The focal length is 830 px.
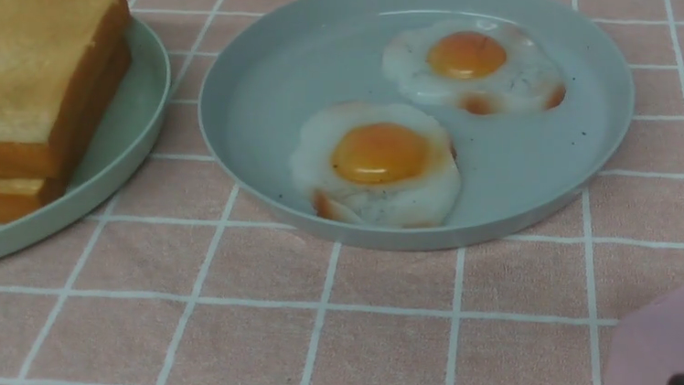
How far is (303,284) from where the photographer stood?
11.99 inches

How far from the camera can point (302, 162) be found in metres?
0.346

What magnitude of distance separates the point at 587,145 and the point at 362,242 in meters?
0.110

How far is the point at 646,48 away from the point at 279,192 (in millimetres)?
198

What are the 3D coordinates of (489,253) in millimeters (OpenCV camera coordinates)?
(56, 23, 308)

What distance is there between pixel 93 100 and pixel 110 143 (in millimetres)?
19

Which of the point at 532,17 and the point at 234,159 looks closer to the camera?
the point at 234,159

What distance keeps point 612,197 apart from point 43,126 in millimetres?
219

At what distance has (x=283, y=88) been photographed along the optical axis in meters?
0.392

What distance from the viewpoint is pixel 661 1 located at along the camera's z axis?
0.430 metres

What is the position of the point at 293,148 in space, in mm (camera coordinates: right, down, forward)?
(-20, -19, 356)

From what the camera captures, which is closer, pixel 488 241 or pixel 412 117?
pixel 488 241

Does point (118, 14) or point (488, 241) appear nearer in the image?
point (488, 241)

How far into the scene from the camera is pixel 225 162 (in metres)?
0.338

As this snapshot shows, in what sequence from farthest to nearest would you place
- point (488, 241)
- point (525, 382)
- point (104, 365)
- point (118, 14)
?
1. point (118, 14)
2. point (488, 241)
3. point (104, 365)
4. point (525, 382)

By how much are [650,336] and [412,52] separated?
0.208 m

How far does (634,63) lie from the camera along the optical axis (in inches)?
15.38

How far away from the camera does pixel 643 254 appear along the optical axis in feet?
0.983

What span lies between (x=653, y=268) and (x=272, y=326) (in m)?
0.139

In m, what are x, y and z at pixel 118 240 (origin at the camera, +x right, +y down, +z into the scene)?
(-0.087, 0.019, 0.331)

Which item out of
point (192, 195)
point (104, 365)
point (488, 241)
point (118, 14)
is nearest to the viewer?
point (104, 365)

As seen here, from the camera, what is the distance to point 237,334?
0.290m

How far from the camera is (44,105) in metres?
0.330
